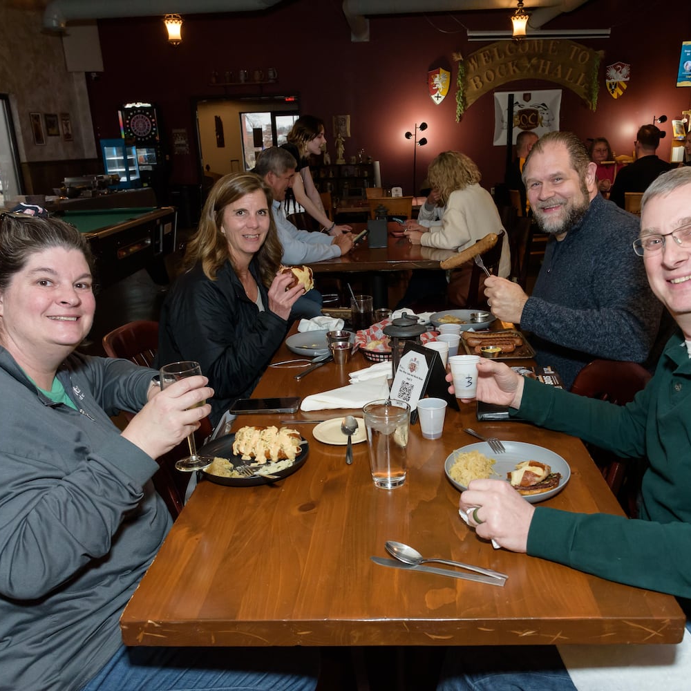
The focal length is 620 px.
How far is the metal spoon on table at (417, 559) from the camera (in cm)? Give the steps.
Edges: (384, 545), (503, 580)
True span ≈ 22.4 cm
Span in the image = sqrt((503 - 384)^2 + (580 - 545)^2) = 124 px
Distance = focal length * true span / span in the image = 620 * 22.4 / 124 = 112.0 cm
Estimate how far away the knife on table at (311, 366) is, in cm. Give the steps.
Edges: (295, 377), (332, 354)
True span ≈ 15.7 cm
Span in the image = sqrt((332 - 295)^2 + (377 - 354)^2) = 44 px
Distance = focal length * true span / span in the image = 620 * 15.7 / 44 = 221.2 cm
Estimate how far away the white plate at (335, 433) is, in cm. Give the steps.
Edges: (312, 431), (366, 431)
True span ≈ 14.2 cm
Span in the image = 366 - 312 = 54 px
Distance = focal length * true span / span in the image = 620 * 14.2 / 54 = 163.0 cm
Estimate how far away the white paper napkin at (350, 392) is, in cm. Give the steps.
Edges: (300, 409), (388, 385)
True span ≈ 26.9 cm
Span in the image = sqrt((388 - 300)^2 + (409 - 385)^2) = 91 px
Distance = focal length * true span / span in the image = 620 * 26.9 / 91 = 183.3 cm
